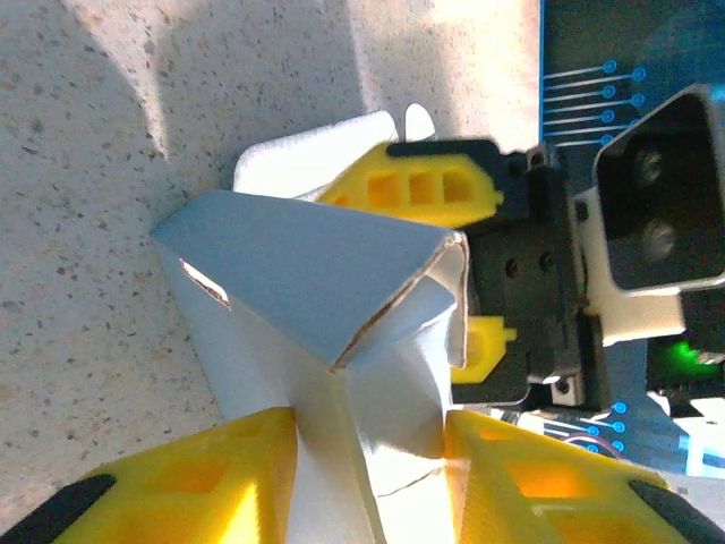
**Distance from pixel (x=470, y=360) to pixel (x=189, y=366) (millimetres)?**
around 117mm

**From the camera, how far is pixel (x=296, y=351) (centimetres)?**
around 7.5cm

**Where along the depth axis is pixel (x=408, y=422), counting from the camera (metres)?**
around 0.079m

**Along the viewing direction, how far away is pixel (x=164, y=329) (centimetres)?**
around 17.3cm

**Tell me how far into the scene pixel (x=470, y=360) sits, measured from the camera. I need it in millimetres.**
around 132mm

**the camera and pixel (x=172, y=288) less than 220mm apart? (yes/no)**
yes

